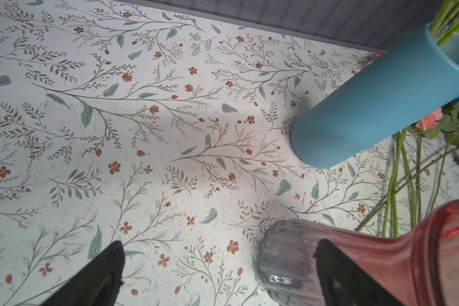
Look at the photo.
The separation between the fingertips and the pink vase near [435, 266] measures 10.2 centimeters.
The separation between the fingertips and the blue vase near [421, 74] measures 23.8 centimeters.
